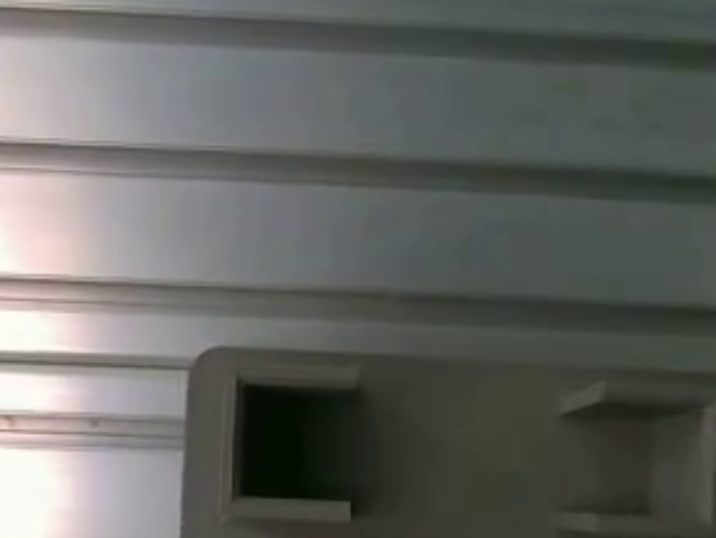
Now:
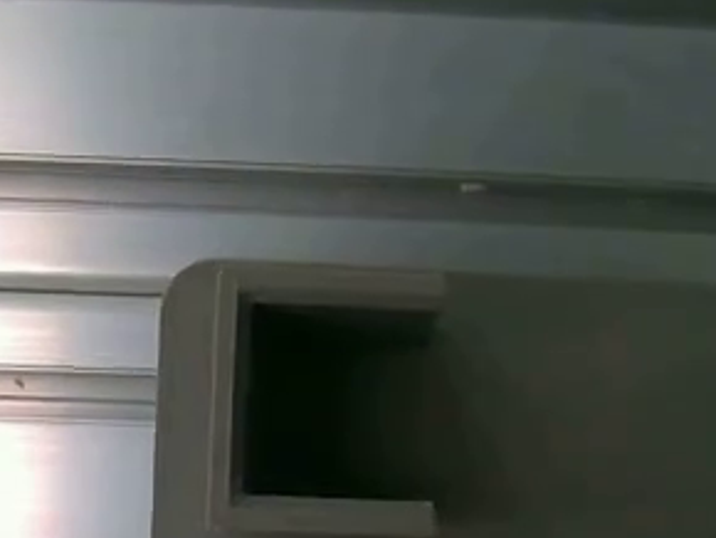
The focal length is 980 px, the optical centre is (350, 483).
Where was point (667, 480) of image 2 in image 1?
[513, 489]
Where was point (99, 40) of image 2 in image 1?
[149, 203]
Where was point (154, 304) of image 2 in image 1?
[184, 375]
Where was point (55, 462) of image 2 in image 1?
[117, 476]
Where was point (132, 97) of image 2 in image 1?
[170, 240]
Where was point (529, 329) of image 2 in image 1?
[424, 392]
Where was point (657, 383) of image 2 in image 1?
[507, 427]
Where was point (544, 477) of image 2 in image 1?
[433, 487]
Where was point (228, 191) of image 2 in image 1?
[231, 301]
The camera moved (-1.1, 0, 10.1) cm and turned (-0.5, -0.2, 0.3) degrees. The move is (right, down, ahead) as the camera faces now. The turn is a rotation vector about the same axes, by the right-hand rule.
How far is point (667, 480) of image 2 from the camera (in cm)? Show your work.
In image 1: (513, 489)
Lens distortion: small
Without the rotation = (513, 489) rotated by (0.5, 0.2, -0.3) degrees = (517, 480)
Shift in x = 517 - 667 = -150 px
Pixels from centre = 517 - 350 = 167 px
Depth = (focal length * move right - pixels from centre * move ahead) / shift = (980 * (-1.1) - 167 * 10.1) / (-150) = (-1078 - 1686.7) / (-150) = -2764.7 / (-150) = 18.4 cm
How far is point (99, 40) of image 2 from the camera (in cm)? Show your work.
In image 1: (149, 203)
Lens distortion: small
Without the rotation = (149, 203) rotated by (0.5, 0.2, -0.3) degrees = (151, 195)
Shift in y = 195 - 40 = 155 px
Pixels from centre = 195 - 483 = -288 px
Depth = (focal length * move down - pixels from centre * move ahead) / shift = (980 * 0 - (-288) * 10.1) / 155 = (0 - (-2908.8)) / 155 = 2908.8 / 155 = 18.8 cm
